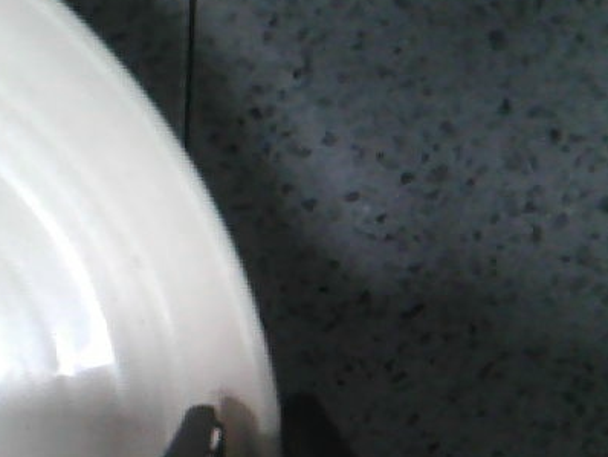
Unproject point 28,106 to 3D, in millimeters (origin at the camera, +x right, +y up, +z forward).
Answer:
(-44, 20, 119)

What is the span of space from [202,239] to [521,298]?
61 mm

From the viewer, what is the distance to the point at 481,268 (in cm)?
13.8

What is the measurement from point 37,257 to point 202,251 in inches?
1.25

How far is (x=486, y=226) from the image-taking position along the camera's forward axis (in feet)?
0.45

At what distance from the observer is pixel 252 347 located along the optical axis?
0.359 feet

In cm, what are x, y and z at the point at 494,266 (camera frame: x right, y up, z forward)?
(3.4, -0.7, 13.8)

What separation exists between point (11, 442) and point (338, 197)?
73 mm

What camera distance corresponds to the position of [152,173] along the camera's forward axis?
0.12 meters

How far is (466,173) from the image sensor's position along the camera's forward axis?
0.14 meters

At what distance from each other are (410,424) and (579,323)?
0.04 metres

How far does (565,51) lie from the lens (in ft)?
0.45

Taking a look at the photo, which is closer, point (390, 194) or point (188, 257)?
point (188, 257)

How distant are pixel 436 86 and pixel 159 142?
0.173 feet

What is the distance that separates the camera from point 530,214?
138mm

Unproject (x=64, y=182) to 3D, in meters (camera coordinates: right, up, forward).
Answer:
(-0.039, 0.008, 0.122)

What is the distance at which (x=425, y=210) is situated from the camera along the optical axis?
13.8cm

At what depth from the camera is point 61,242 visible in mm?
125

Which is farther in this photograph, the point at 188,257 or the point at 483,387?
the point at 483,387

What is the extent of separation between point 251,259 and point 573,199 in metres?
0.06
